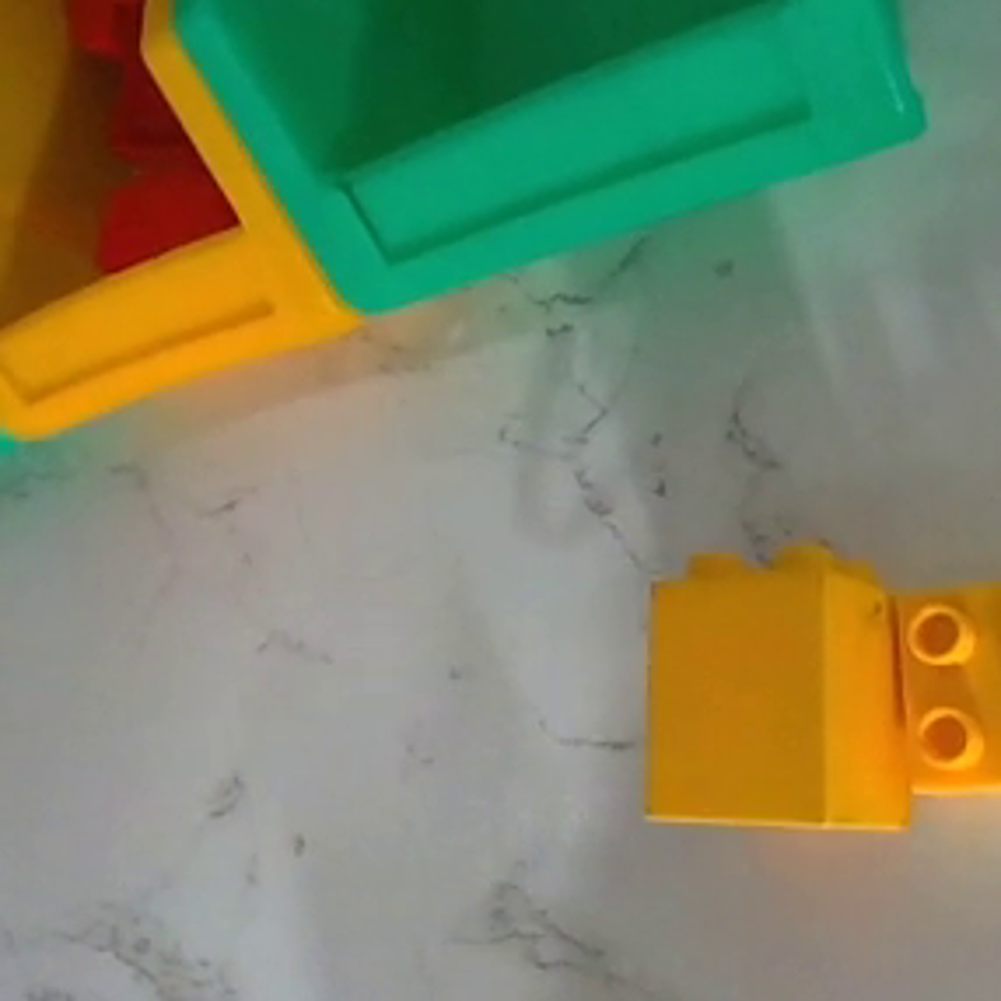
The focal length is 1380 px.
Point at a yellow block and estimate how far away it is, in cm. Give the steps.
Pixel: (771, 656)
Edges: (778, 558), (778, 824)
Size in the image = 824 - 558 = 266 px
True size ≈ 4.0 cm
Distance = focal length · true size / size in the image = 1380 · 4.0 / 266 = 20.8 cm
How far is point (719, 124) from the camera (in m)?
0.229
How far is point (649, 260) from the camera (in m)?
0.279
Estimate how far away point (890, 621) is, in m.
0.223
